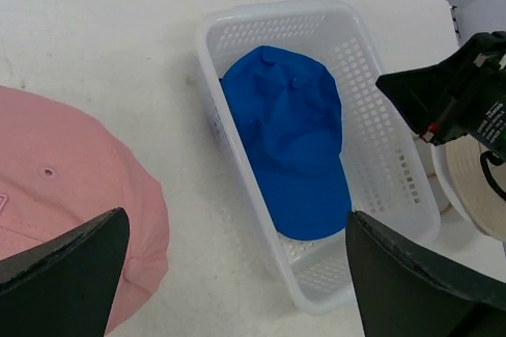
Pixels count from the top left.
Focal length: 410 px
If the image were displayed upside down on a monitor, which of the pink cap at [24, 167] or the blue cap at [282, 97] would a viewer see further up the screen?
Answer: The pink cap.
To carry the blue cap at [282, 97] over to the pink cap at [24, 167], should the arm head toward the left side of the frame?
Answer: Yes.
If the photo were rotated 90 degrees clockwise, would the blue cap at [282, 97] appear above or below the pink cap at [24, 167]?
Answer: Below.
